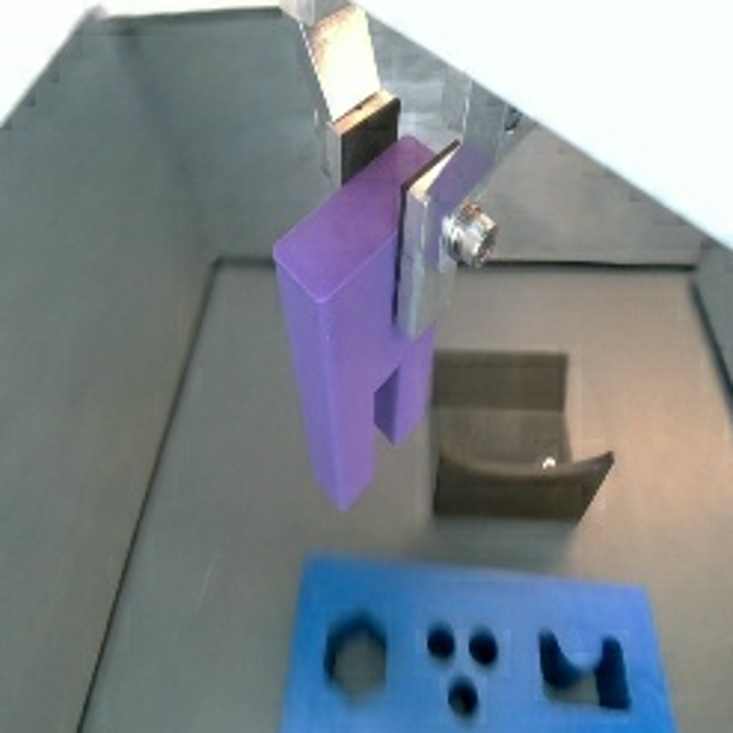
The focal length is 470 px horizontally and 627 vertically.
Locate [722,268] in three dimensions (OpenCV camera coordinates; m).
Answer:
(0.369, -0.076, 0.483)

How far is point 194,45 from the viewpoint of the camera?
0.509 m

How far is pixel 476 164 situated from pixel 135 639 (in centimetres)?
37.0

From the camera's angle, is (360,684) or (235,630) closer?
(360,684)

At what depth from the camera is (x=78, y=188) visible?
1.390ft

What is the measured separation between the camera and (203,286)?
1.700ft

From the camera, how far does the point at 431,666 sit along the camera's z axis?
287mm

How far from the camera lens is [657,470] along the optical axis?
0.395m

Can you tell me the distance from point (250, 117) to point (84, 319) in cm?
24.1

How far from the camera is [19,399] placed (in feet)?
1.121

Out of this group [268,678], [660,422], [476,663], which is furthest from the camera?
[660,422]

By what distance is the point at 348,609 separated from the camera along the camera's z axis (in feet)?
1.002

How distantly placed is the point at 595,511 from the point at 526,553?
0.065 meters

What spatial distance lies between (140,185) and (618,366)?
1.639 ft

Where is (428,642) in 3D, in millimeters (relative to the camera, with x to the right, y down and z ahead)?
(41, 136, 304)

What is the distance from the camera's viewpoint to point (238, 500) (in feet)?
1.315

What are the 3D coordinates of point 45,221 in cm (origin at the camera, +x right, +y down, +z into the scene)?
(-27.6, -9.4, 39.2)

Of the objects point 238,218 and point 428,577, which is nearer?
point 428,577

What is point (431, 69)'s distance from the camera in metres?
0.487

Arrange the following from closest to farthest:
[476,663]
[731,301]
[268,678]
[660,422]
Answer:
1. [476,663]
2. [268,678]
3. [660,422]
4. [731,301]

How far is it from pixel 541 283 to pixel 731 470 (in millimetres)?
210

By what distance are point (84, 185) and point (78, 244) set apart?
1.95 inches

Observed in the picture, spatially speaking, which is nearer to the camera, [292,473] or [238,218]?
[292,473]
